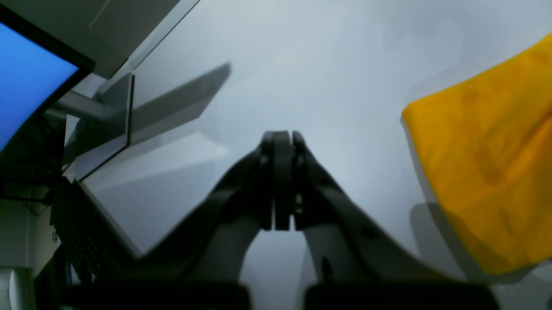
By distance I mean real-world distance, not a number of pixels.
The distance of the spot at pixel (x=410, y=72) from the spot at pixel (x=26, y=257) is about four hundred forty-five centimetres.
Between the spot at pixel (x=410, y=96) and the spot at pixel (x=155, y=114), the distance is forty-nine centimetres.
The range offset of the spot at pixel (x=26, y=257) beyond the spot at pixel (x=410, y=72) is two hundred sixty-two centimetres.
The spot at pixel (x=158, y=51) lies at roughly fifty-eight centimetres from the camera.
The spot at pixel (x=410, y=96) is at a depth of twenty-four centimetres.
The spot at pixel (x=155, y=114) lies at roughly fifty-one centimetres from the camera.
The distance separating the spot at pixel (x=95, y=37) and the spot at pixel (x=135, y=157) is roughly thirty-five centimetres.
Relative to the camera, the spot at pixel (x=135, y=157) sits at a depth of fifty-one centimetres.
